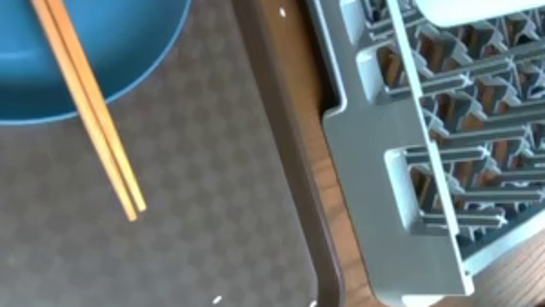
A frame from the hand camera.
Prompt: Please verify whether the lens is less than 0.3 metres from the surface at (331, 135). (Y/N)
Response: N

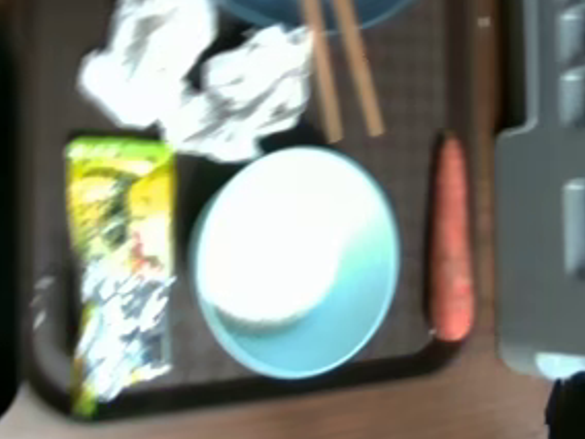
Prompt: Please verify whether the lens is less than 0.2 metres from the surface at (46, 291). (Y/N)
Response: N

